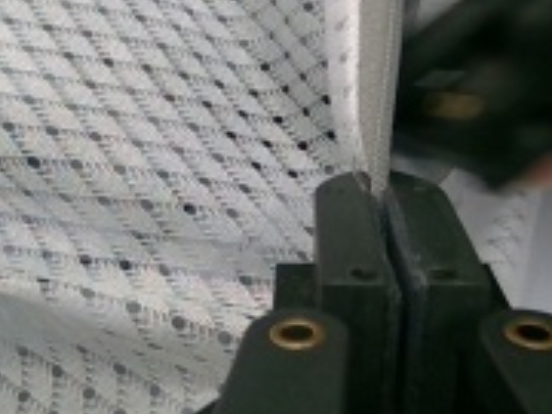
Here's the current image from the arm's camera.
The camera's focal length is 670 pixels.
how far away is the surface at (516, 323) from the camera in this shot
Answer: around 7.1 cm
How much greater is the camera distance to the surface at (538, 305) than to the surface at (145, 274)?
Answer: around 3.5 cm
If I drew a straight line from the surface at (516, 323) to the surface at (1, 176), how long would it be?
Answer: around 10.8 cm
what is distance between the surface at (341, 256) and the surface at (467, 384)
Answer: around 2.1 cm
